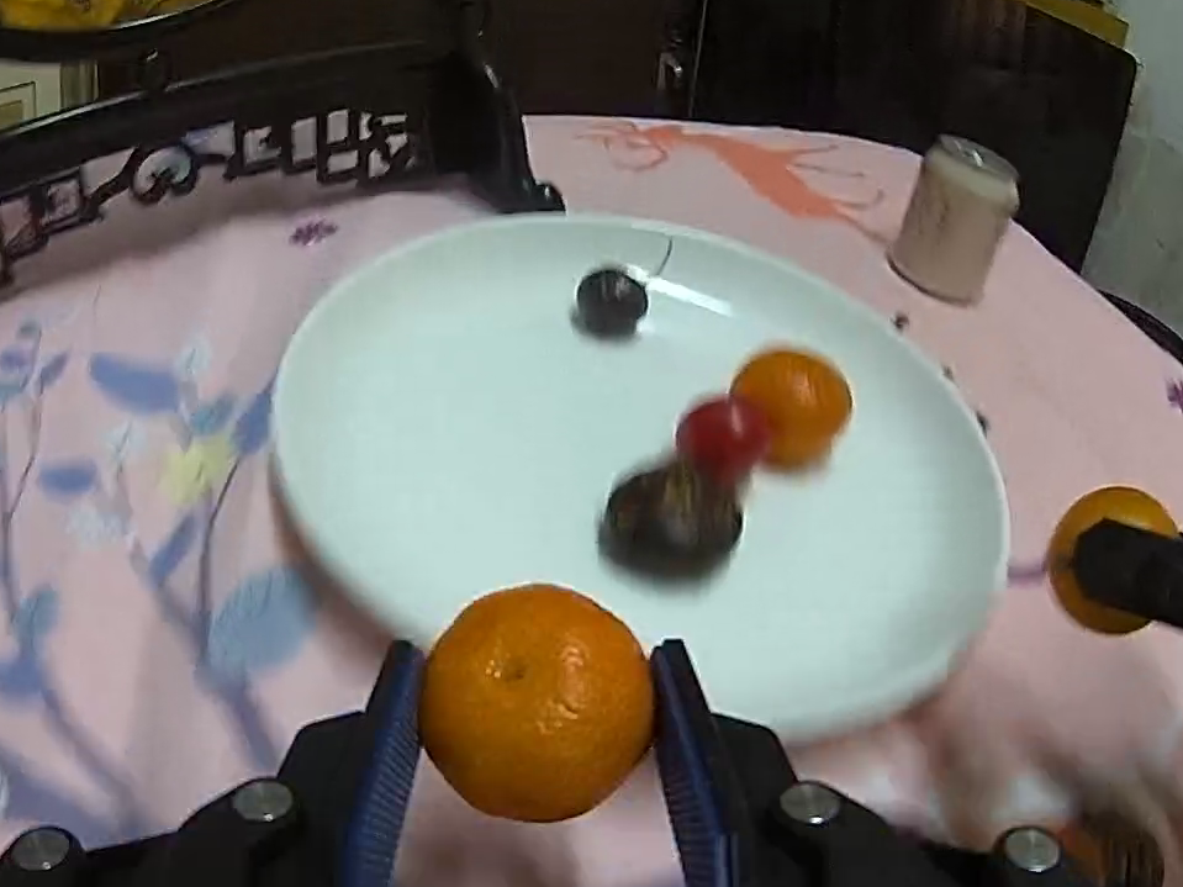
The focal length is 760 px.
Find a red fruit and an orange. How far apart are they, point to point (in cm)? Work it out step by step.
Red fruit: pixel (728, 437), depth ~ 24.1 cm
Orange: pixel (535, 716), depth ~ 10.3 cm
Offset across the image ~ 7.7 cm
Depth offset = 24.1 - 10.3 = 13.8 cm
Distance = sqrt(offset across the image**2 + depth offset**2) = sqrt(7.7**2 + 13.8**2) = 15.8 cm
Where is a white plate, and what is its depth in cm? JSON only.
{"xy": [454, 437], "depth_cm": 26.4}
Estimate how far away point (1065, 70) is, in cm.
98.1
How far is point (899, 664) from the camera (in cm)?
18.8
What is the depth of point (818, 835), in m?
0.071
